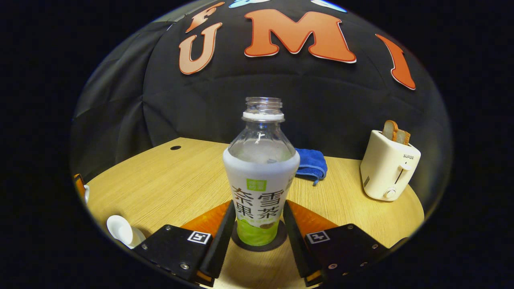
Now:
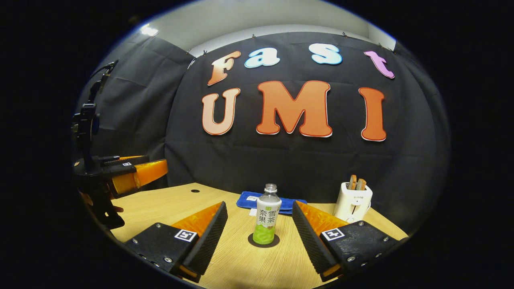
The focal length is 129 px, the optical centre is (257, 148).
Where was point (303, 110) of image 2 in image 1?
[310, 31]
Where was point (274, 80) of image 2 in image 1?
[266, 9]
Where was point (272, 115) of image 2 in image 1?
[267, 36]
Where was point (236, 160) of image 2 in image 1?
[221, 99]
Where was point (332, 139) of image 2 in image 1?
[357, 68]
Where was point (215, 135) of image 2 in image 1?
[194, 74]
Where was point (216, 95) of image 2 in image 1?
[194, 36]
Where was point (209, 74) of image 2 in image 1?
[187, 25]
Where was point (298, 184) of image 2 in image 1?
[312, 127]
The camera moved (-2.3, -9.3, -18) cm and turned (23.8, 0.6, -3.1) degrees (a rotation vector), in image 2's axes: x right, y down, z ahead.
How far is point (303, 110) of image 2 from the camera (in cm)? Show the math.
Match in image 1: (310, 31)
Lens distortion: too large to triangulate
Depth ≈ 50.8 cm
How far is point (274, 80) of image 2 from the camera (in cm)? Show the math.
Match in image 1: (266, 9)
Lens distortion: too large to triangulate
Depth ≈ 57.2 cm
